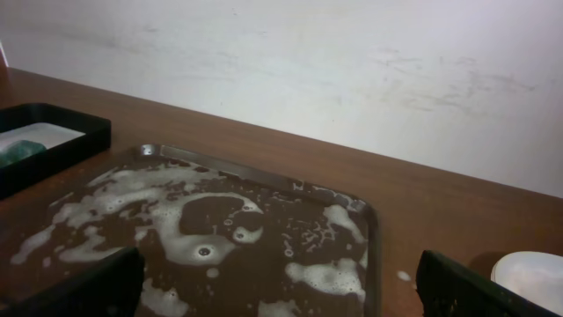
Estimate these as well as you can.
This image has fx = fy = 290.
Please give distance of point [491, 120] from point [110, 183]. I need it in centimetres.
65.1 centimetres.
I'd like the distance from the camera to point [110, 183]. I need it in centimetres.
40.4 centimetres.
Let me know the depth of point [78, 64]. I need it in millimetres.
762 millimetres.
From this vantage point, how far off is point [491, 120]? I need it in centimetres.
52.2 centimetres.
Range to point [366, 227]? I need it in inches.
15.1 inches.
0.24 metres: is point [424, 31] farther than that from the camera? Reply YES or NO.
YES.
